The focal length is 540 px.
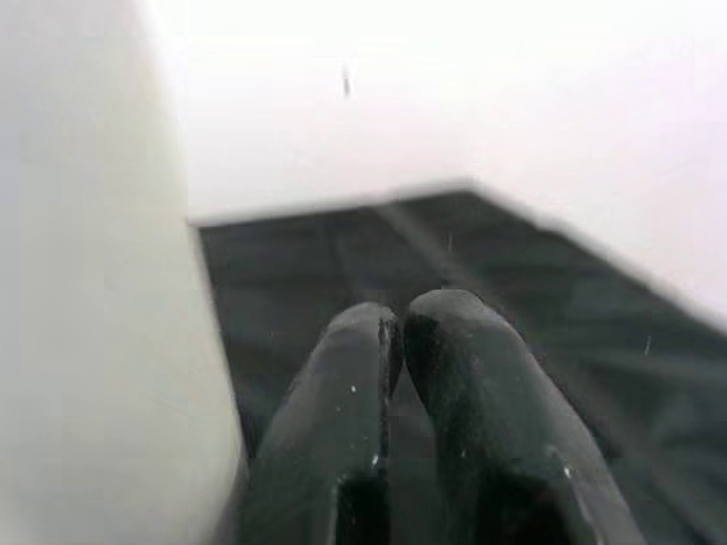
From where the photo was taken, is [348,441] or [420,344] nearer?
[348,441]

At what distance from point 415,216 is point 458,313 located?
14.00 inches

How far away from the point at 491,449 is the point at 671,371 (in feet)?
0.807

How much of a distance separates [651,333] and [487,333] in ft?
0.840

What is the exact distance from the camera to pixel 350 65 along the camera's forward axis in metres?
0.385

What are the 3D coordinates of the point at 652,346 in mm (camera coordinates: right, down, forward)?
(150, 38, 279)

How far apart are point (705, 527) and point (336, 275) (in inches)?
9.04

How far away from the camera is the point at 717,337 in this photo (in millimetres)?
280

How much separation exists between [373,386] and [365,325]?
0.053ft

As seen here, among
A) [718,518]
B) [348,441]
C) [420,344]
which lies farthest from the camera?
[718,518]

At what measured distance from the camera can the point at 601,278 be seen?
1.108 feet

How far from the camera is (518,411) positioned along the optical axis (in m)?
0.061

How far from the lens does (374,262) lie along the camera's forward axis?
372mm

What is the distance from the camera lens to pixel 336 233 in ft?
1.321

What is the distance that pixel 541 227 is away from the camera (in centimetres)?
41.3

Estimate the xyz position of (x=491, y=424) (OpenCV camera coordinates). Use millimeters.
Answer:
(14, 17, 61)

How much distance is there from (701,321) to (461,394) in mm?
284

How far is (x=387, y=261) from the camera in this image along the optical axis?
37.3cm

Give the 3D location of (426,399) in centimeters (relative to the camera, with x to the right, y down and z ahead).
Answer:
(1.0, 2.0, 8.6)

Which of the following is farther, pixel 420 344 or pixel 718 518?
pixel 718 518

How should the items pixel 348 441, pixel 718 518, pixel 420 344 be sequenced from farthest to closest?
pixel 718 518 → pixel 420 344 → pixel 348 441

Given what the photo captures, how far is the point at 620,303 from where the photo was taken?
0.314 metres
